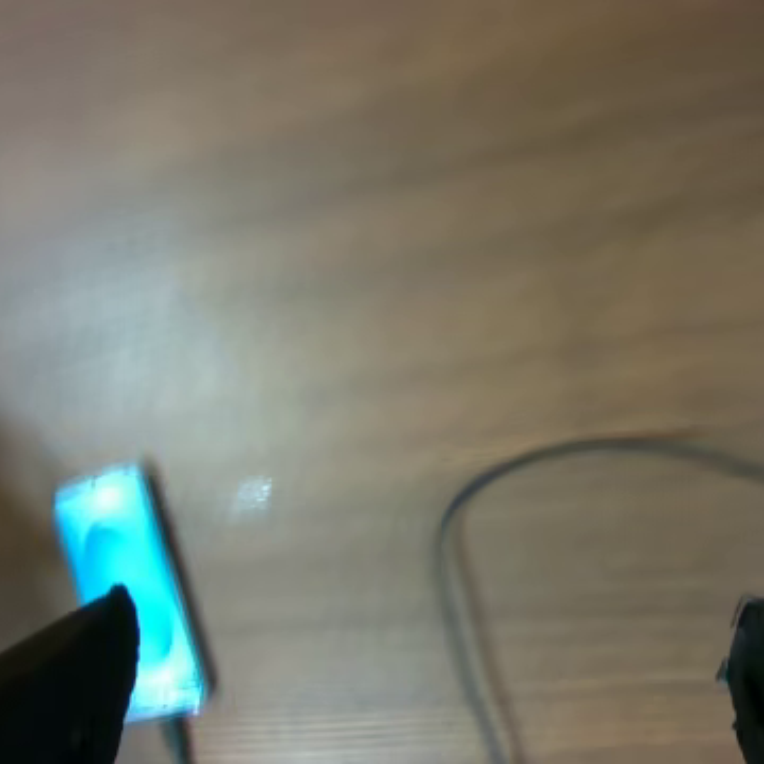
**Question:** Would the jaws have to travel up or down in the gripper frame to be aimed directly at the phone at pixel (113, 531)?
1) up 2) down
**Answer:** 2) down

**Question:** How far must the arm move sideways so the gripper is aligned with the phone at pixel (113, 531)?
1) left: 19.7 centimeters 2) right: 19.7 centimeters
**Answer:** 1) left: 19.7 centimeters

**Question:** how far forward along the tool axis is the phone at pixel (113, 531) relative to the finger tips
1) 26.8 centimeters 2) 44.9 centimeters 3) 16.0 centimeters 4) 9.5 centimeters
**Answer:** 1) 26.8 centimeters

